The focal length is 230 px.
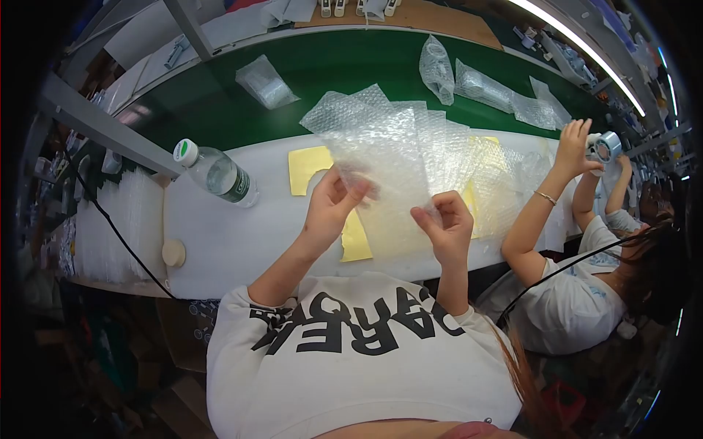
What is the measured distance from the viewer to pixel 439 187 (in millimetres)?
396

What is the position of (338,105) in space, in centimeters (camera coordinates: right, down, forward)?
(-4.9, -25.7, 44.8)

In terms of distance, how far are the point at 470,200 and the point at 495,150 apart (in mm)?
165

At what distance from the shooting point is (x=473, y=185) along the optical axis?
1.425 ft

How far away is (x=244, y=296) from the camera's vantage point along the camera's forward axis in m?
0.302

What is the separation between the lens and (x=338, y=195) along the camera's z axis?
300 mm

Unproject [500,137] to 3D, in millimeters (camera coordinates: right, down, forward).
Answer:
(365, -223, 478)

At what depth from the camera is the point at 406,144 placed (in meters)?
0.228

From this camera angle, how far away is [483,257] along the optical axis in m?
0.437

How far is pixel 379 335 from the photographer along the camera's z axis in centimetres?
22.6

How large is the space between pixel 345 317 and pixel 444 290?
6.08 inches

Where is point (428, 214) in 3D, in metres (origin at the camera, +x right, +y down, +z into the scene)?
(0.083, -0.009, 0.268)

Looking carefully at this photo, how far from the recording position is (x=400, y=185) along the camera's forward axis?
250 mm

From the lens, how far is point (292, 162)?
0.438 metres

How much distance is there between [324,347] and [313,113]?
0.453 metres

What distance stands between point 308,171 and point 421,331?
1.178 ft
